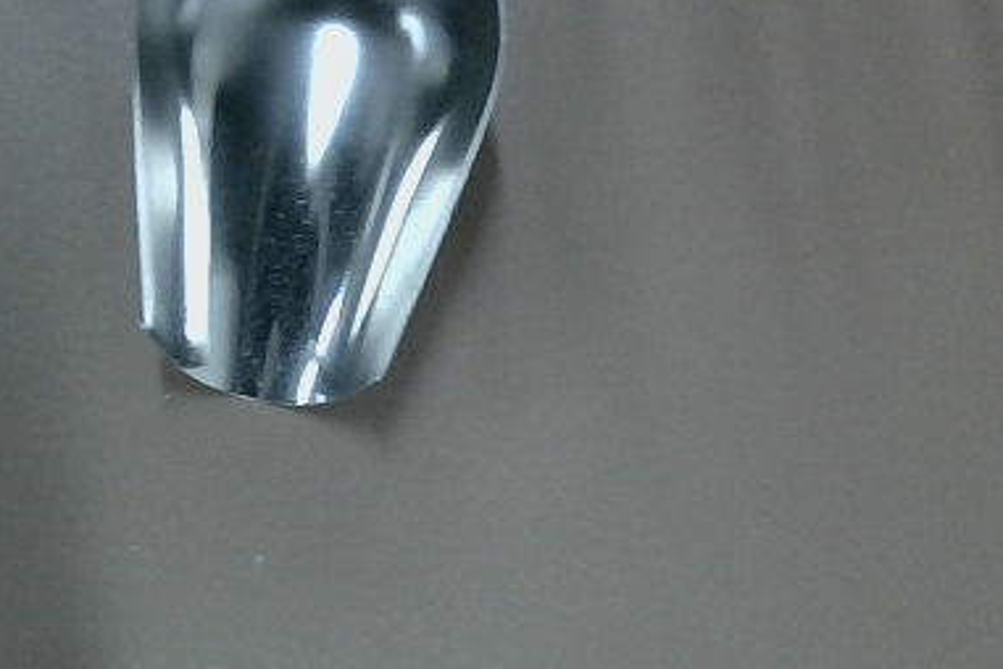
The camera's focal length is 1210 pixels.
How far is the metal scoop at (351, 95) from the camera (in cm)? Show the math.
Real size ≈ 9.7 cm
Edges: (138, 83), (491, 104)
Apparent size = sqrt((491 - 138)^2 + (104 - 83)^2) = 354 px
Distance from the camera = focal length * real size / apparent size = 1210 * 9.7 / 354 = 33.2 cm
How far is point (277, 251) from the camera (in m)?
0.338
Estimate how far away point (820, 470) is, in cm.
37.0
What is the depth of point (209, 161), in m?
0.336
